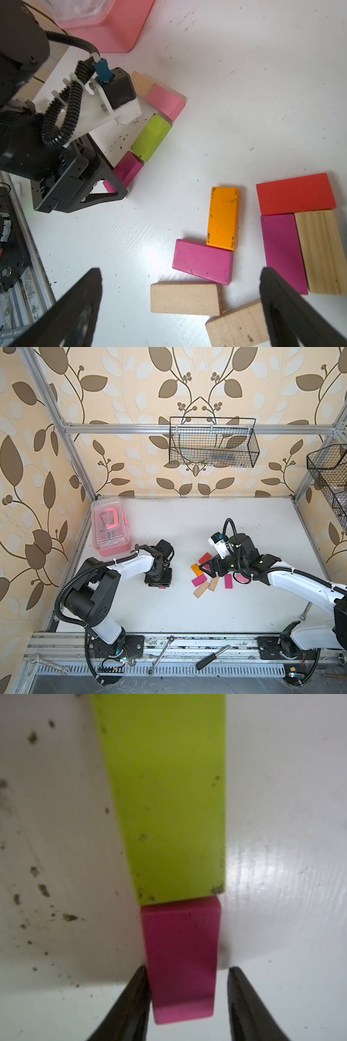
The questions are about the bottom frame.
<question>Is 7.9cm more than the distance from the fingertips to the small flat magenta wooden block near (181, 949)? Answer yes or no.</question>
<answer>yes</answer>
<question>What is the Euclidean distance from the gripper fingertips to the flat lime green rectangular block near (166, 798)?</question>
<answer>approx. 81mm</answer>
